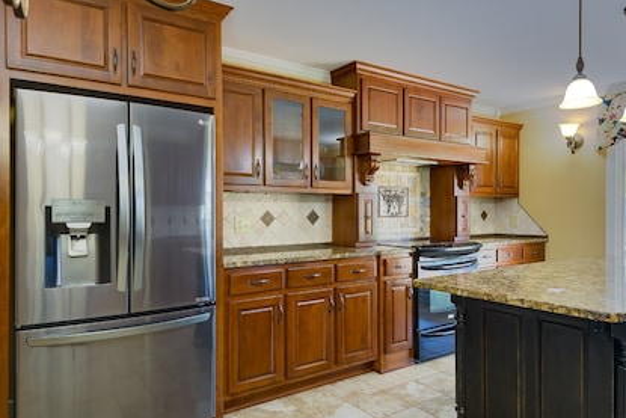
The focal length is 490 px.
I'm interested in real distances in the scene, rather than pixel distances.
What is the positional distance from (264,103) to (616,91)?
10.7ft

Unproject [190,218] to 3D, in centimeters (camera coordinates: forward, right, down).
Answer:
(269, -66, 5)

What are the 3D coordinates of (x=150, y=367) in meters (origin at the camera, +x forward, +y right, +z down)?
(2.55, -0.85, 0.84)

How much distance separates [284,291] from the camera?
3180mm

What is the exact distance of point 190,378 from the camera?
2.69 meters

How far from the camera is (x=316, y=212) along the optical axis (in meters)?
4.08

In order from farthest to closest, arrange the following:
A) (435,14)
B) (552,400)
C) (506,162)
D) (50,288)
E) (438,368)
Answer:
1. (506,162)
2. (438,368)
3. (435,14)
4. (50,288)
5. (552,400)

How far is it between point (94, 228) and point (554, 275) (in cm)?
232

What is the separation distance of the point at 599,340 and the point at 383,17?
2164mm

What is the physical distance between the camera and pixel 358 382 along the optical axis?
3.48 m

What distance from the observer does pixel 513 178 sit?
17.2 feet

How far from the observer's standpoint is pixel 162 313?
260cm

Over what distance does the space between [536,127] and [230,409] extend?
4.18m

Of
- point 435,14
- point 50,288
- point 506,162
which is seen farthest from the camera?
point 506,162

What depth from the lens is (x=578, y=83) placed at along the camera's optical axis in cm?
236

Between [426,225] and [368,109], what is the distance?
1525 mm

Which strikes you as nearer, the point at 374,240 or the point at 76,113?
the point at 76,113

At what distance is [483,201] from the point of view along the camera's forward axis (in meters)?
5.47

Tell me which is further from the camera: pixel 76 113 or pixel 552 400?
pixel 76 113

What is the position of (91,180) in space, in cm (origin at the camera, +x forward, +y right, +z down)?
(241, -106, -13)

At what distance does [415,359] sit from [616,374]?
2.20m

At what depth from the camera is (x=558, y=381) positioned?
195 centimetres
